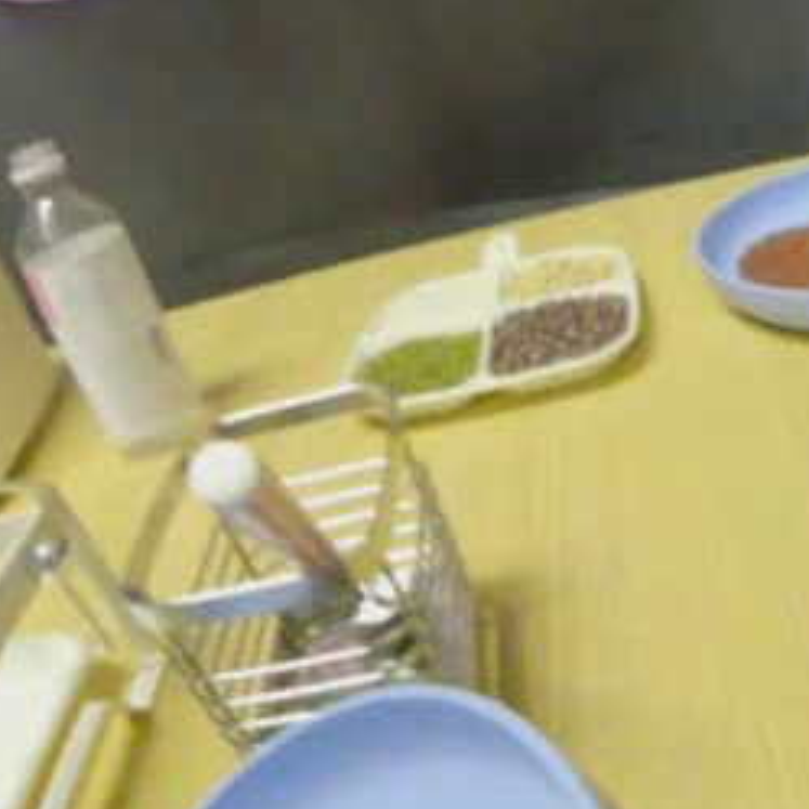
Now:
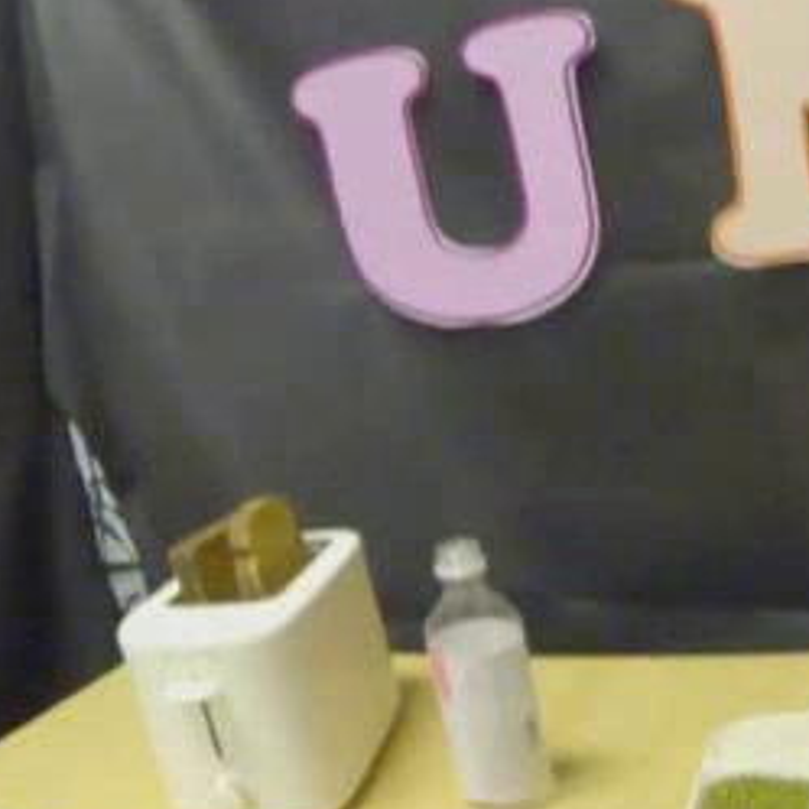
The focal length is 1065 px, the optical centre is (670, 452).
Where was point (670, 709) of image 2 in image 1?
[335, 309]
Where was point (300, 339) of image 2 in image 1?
out of view
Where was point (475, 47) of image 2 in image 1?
out of view
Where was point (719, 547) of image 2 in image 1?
[369, 158]
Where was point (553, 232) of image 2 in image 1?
out of view
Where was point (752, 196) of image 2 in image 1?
out of view
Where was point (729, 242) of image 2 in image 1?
out of view
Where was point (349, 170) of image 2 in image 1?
out of view
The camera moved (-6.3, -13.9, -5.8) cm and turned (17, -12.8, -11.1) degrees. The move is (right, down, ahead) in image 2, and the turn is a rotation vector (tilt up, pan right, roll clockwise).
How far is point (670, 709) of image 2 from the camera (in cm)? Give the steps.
Same point in image 1: (335, 309)
Lens distortion: too large to triangulate
Depth by eye ≈ 74.1 cm
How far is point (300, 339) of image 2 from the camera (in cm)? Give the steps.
Same point in image 1: out of view, so can't triangulate
Depth by eye ≈ 99.2 cm
